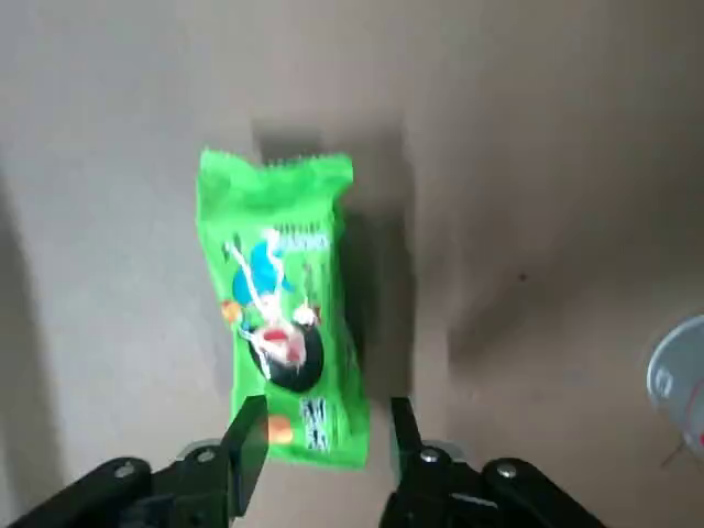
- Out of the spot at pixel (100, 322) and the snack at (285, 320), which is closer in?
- the snack at (285, 320)
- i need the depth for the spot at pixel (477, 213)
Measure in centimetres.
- Around 16.0 centimetres.
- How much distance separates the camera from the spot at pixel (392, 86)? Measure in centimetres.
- That's 15.3 centimetres.
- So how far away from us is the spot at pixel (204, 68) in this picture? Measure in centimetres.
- The spot at pixel (204, 68) sits about 16.3 centimetres away.
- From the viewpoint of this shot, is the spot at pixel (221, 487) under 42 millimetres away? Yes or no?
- No.
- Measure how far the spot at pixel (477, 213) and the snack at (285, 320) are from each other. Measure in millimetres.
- That's roughly 82 millimetres.
